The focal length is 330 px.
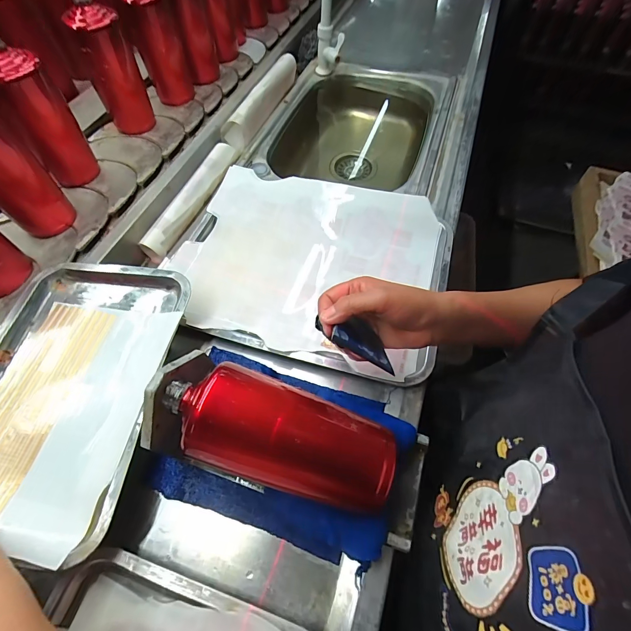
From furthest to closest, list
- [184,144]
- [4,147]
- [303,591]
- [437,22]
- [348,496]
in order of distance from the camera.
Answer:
[437,22], [184,144], [4,147], [303,591], [348,496]

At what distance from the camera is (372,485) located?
0.27 meters

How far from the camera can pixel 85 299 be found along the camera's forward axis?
42.2 centimetres

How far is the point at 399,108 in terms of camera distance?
85.2 cm

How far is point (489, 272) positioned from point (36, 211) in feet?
5.38

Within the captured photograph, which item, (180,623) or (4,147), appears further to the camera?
(4,147)

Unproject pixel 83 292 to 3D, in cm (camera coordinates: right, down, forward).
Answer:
(-29.7, -3.0, 42.8)

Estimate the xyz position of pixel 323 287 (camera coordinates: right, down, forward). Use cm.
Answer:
(1.1, -4.0, 47.8)

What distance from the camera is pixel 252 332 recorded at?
43.4 centimetres

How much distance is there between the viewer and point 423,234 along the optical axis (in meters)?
0.51

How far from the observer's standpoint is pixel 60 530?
11.25 inches

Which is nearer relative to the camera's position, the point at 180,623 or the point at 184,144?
the point at 180,623

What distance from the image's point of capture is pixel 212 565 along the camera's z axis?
1.042 ft

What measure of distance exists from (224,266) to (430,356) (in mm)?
317

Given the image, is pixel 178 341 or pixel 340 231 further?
pixel 340 231

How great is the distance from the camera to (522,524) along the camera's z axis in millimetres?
220

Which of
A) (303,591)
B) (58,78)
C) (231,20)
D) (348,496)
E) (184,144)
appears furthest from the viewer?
(231,20)

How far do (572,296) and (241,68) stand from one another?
83.5cm

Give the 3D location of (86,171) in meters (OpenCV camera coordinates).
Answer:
(-0.401, -0.251, 0.585)

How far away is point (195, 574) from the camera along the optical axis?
314mm

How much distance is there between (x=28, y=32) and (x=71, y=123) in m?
0.29

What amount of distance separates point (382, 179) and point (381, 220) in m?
0.28

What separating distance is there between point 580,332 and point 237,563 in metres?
0.36
